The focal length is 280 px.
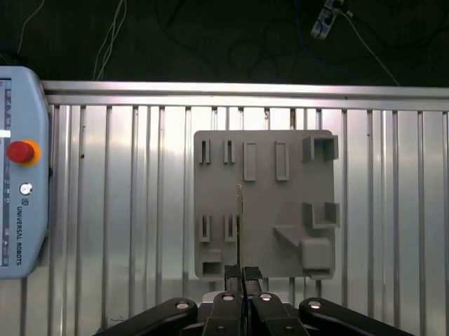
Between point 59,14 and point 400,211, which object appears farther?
point 59,14

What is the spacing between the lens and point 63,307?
1.338 ft

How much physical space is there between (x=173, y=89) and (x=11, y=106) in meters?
0.225

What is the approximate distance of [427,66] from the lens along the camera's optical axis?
128.4 cm

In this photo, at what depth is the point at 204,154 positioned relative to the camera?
402 millimetres

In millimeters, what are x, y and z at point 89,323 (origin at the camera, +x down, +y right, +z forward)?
(223, -197, 405)

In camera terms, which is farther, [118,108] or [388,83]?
[388,83]

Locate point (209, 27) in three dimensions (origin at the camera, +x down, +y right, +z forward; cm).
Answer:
(-66.8, -6.4, 126.8)

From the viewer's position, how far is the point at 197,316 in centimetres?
10.5

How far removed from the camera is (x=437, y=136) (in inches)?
16.77

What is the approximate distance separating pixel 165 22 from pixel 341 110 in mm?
1124

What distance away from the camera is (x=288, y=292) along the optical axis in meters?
0.413

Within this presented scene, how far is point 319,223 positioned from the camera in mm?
388

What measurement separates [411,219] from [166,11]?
130.1cm

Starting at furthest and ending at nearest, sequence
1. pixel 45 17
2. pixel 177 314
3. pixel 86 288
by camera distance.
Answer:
1. pixel 45 17
2. pixel 86 288
3. pixel 177 314

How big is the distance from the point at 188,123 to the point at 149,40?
103.3cm

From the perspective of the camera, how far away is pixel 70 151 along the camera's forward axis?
0.414 meters
